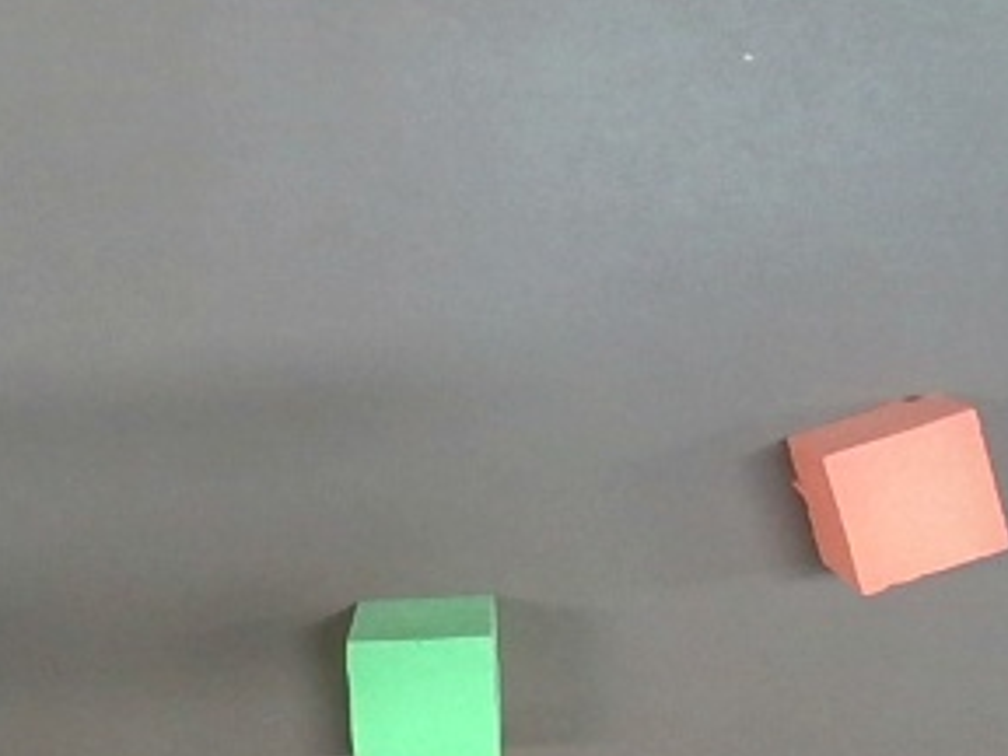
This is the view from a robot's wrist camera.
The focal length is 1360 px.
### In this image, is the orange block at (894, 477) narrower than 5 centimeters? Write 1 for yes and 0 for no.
0

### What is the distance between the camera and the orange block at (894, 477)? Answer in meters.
Roughly 0.523 meters

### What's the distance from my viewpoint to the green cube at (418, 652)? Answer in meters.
Roughly 0.540 meters

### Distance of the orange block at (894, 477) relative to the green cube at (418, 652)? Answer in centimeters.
Roughly 19.8 centimeters

